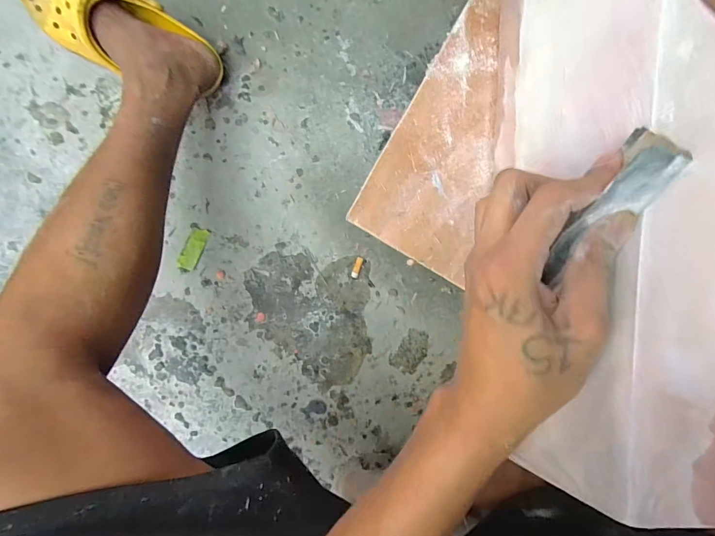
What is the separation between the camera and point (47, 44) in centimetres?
53.9

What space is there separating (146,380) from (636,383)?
1.903 feet

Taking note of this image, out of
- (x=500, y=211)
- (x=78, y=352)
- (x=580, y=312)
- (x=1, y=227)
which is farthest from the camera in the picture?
(x=1, y=227)

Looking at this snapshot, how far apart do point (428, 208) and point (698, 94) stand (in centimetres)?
18.0

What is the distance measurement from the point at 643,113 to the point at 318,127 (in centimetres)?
44.8

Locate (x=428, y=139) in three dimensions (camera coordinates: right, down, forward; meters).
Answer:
(0.061, -0.111, 0.328)

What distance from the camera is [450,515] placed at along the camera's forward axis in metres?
0.20

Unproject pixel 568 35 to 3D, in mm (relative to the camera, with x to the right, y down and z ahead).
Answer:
(139, -154, 251)

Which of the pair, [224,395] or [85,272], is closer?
[85,272]

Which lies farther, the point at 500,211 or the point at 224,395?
the point at 224,395

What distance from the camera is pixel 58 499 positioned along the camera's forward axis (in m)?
0.26

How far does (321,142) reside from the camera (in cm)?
57.8

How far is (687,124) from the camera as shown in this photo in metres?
0.20

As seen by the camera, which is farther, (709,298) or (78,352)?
(78,352)

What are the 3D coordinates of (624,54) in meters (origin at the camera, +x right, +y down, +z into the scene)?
(0.152, -0.122, 0.216)

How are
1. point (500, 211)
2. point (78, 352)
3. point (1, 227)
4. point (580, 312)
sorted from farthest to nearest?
1. point (1, 227)
2. point (78, 352)
3. point (500, 211)
4. point (580, 312)

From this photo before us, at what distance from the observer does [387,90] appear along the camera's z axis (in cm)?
58.7

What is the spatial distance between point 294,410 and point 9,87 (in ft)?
2.03

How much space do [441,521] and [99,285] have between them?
32.7cm

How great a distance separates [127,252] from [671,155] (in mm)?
406

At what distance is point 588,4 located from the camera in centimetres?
24.0

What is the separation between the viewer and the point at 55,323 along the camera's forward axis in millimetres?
303

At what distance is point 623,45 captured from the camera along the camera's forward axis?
0.22m
